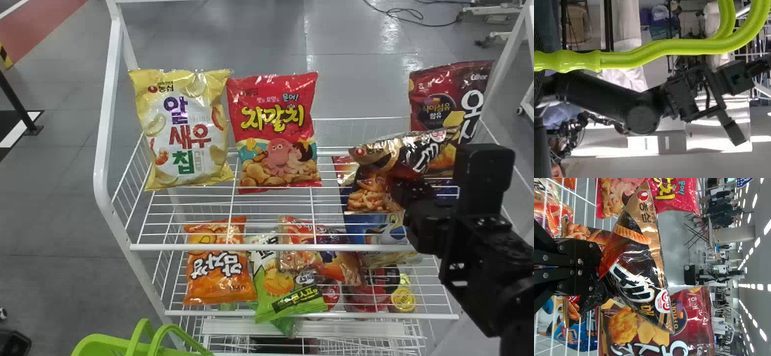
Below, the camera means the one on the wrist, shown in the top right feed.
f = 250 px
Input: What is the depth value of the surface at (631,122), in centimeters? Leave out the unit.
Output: 48.9
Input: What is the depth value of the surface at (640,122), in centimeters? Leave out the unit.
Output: 48.8
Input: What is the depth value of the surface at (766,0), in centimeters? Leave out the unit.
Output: 17.6
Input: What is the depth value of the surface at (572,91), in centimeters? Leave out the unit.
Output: 51.5
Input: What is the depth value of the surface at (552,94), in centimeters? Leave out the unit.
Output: 51.9
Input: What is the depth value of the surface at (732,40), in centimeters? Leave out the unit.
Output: 18.7
